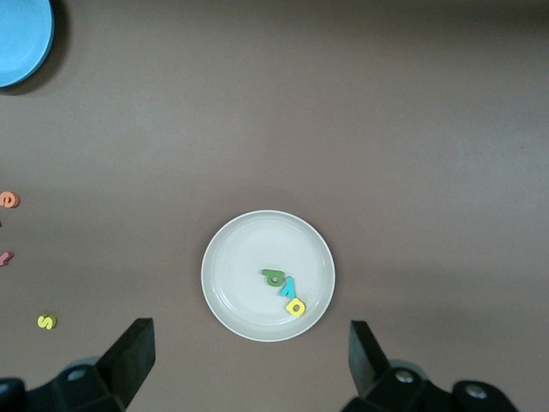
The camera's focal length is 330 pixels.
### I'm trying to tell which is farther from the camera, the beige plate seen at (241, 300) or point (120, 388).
the beige plate seen at (241, 300)

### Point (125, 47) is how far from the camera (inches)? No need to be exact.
Somewhere near 20 in.

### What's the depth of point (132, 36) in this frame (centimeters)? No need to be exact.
Roughly 50 cm.

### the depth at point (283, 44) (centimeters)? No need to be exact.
I'd say 49 cm.

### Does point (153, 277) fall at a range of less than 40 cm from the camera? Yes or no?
no

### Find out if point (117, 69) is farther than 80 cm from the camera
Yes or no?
no

